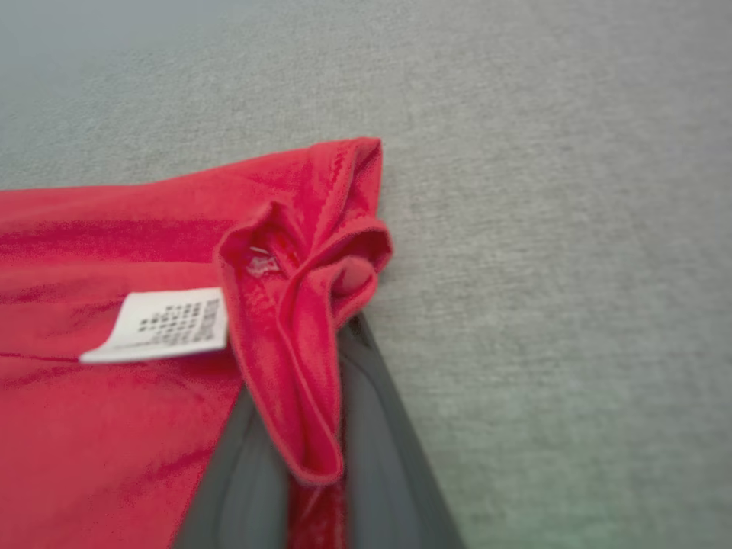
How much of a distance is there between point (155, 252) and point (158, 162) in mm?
54

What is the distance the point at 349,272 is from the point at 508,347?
4.1cm

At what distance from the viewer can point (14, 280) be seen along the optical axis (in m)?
0.103

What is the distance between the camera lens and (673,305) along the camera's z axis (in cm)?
9.2

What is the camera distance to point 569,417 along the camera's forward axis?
82 mm

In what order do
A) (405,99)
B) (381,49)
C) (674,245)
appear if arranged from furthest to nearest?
(381,49) > (405,99) > (674,245)

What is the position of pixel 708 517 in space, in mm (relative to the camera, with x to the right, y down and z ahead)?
(64, 45, 72)

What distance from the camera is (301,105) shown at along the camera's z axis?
0.149 metres

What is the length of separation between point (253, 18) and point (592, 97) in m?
0.196

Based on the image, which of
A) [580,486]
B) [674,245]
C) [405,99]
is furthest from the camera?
[405,99]

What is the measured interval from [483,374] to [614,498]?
0.032 m

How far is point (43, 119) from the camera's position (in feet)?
0.600

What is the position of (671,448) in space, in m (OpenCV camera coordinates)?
(0.060, 0.035, 0.078)

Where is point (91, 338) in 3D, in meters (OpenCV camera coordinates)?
(-0.076, 0.018, 0.094)

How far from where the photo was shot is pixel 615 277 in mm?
97

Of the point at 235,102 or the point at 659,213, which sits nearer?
the point at 659,213

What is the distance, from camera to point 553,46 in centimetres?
15.3

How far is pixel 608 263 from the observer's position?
0.325 feet

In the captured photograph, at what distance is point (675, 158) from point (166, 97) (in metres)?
0.203

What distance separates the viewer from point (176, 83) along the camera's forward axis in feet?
0.584

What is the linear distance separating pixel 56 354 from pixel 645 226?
0.163 m

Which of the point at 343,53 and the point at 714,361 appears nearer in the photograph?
the point at 714,361
